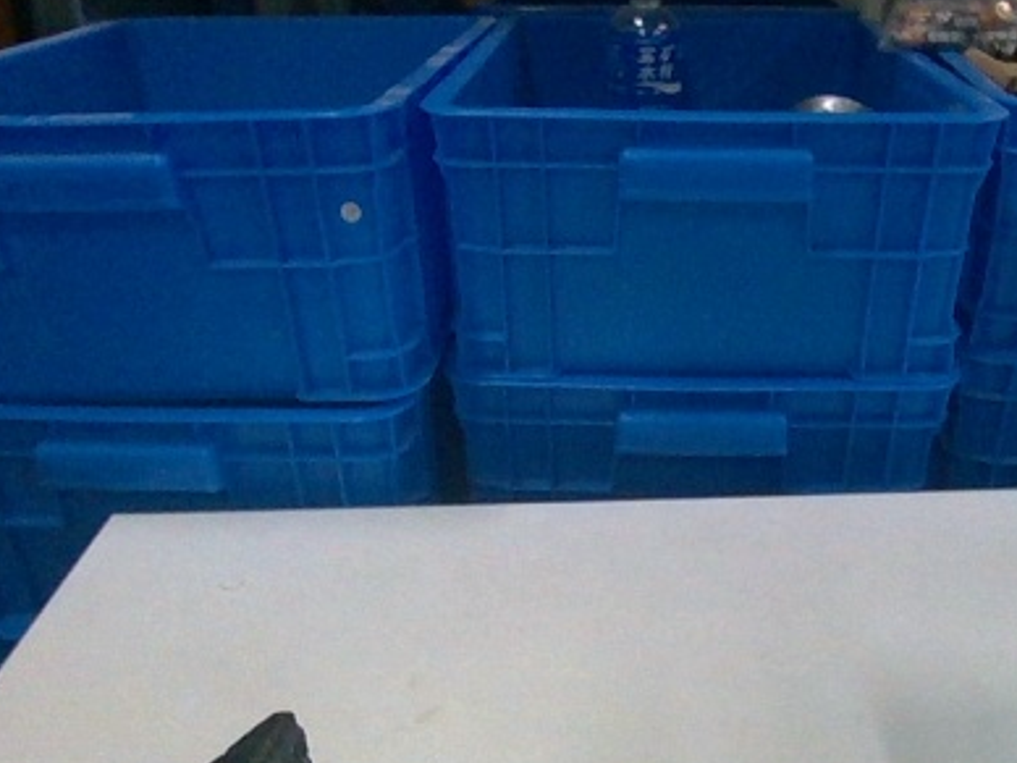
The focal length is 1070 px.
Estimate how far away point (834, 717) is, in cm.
46.3
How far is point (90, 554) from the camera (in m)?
0.566
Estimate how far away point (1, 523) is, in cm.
63.0
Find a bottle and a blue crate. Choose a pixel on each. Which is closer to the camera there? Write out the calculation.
Bottle: at (643, 66), depth ≈ 85.1 cm
Blue crate: at (735, 237), depth ≈ 59.4 cm
Comparison: 59.4 < 85.1
Closer to the camera: blue crate
